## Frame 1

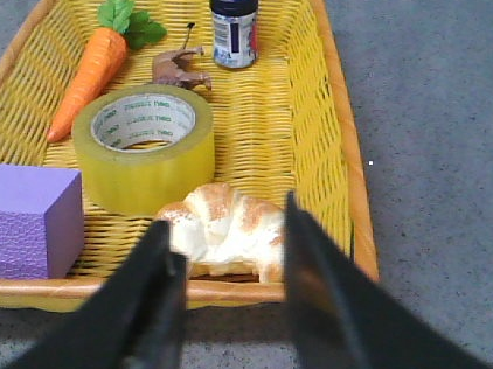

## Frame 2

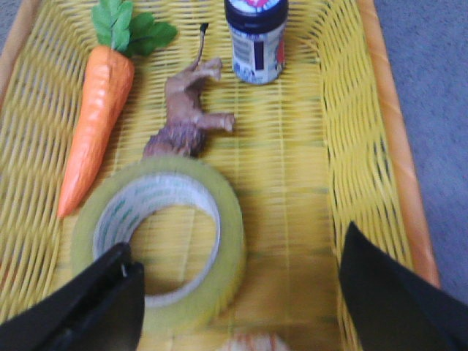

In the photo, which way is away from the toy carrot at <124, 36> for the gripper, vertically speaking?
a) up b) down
b
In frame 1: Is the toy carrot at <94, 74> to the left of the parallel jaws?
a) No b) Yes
b
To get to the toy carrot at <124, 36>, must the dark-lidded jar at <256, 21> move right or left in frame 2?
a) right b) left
b
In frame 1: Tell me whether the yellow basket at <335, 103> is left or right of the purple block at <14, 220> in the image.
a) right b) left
a
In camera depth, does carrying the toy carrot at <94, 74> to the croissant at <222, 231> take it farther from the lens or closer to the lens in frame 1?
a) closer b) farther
a
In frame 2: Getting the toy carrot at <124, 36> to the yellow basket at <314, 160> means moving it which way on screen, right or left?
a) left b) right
b
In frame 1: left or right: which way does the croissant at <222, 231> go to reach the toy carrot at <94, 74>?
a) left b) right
a
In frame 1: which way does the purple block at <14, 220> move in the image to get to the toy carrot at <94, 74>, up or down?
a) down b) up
b
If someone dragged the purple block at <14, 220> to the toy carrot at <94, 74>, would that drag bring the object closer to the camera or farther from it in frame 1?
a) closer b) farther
b
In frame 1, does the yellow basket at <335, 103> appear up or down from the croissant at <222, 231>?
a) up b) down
a
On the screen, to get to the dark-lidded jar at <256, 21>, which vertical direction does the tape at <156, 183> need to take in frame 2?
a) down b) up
b
